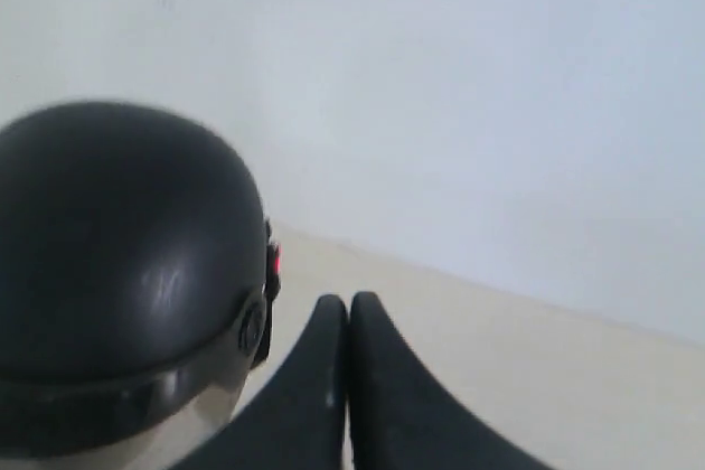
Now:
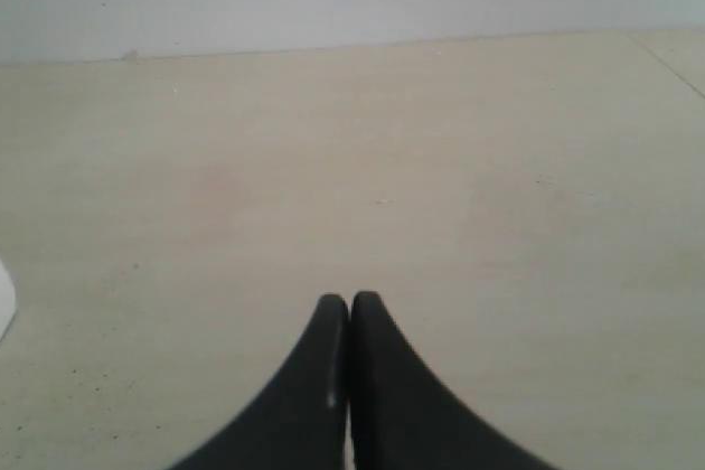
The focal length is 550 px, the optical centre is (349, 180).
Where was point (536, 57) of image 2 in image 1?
[667, 358]
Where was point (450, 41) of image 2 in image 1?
[595, 307]
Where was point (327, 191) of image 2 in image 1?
hidden
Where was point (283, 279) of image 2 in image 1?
out of view
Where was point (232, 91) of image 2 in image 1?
[406, 303]
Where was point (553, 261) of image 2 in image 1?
out of view
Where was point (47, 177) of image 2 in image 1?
[271, 350]
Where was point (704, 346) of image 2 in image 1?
out of view
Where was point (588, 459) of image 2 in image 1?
out of view
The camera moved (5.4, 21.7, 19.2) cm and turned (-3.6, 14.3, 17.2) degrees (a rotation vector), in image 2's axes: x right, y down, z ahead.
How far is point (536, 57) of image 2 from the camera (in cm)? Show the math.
Same point in image 1: (667, 358)
Lens distortion: small
Without the rotation = (667, 358) rotated by (3.6, -14.3, -17.2) degrees = (531, 234)
Disparity in y = 234 - 57 = 177 px
Pixels from centre = 234 - 180 = 54 px
Depth = (focal length * move down - pixels from centre * move ahead) / disparity = (550 * 21.7 - 54 * 19.2) / 177 = (11935 - 1036.8) / 177 = 10898.2 / 177 = 61.6 cm
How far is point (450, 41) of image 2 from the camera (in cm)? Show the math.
Same point in image 1: (595, 307)
Lens distortion: small
Without the rotation = (595, 307) rotated by (3.6, -14.3, -17.2) degrees = (463, 211)
Disparity in y = 211 - 41 = 170 px
Pixels from centre = 211 - 180 = 31 px
Depth = (focal length * move down - pixels from centre * move ahead) / disparity = (550 * 21.7 - 31 * 19.2) / 170 = (11935 - 595.2) / 170 = 11339.8 / 170 = 66.7 cm
